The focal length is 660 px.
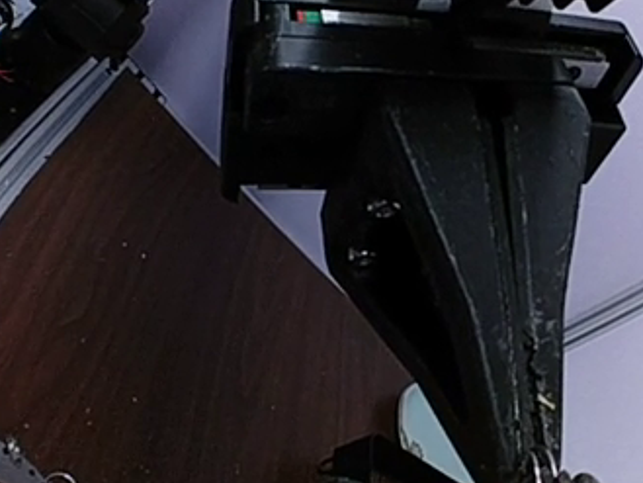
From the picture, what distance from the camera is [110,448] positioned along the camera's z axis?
1.529 feet

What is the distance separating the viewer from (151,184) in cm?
65.2

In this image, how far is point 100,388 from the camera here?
48.8cm

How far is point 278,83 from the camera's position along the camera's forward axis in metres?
0.124

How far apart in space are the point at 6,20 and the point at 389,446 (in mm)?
547

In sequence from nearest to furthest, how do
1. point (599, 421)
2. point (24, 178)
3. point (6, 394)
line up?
point (6, 394), point (24, 178), point (599, 421)

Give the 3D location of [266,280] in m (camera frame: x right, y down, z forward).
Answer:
(-0.061, 0.044, 0.740)

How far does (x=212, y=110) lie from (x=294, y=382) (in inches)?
12.93

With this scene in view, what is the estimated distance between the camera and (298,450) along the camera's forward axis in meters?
0.635

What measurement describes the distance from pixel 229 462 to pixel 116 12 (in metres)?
0.378

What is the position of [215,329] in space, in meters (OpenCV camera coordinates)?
(-0.102, 0.085, 0.633)

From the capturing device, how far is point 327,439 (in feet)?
2.236

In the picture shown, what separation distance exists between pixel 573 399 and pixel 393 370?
265mm

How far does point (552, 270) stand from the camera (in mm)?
119

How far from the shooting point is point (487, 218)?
4.72 inches

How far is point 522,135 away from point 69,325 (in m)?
0.444

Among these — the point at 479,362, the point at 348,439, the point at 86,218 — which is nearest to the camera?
the point at 479,362

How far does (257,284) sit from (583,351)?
0.513m

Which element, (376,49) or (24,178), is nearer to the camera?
(376,49)

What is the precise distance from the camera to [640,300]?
89.5 cm

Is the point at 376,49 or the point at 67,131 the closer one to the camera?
the point at 376,49

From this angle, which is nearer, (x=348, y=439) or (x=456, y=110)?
(x=456, y=110)

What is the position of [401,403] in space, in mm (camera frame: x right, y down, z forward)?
(94, 201, 802)
